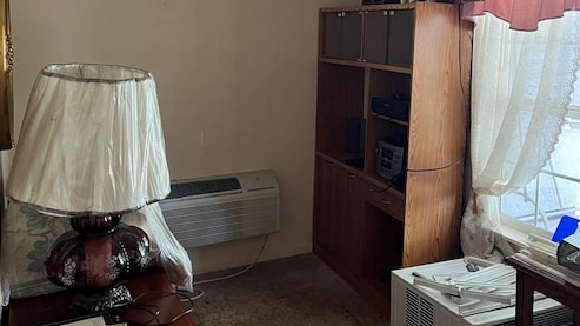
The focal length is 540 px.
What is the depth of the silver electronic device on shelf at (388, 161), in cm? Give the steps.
Opposite edges: (391, 136), (391, 180)
Real size ≈ 24.6 cm
Size in the image = 180 - 136 = 44 px
Distance = focal length × real size / size in the image = 540 × 24.6 / 44 = 301.9 cm
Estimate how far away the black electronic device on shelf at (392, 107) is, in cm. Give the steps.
Opposite edges: (371, 107), (409, 107)
Real size ≈ 21.1 cm
Size in the image = 409 - 371 = 38 px
Distance = focal length × real size / size in the image = 540 × 21.1 / 38 = 299.8 cm
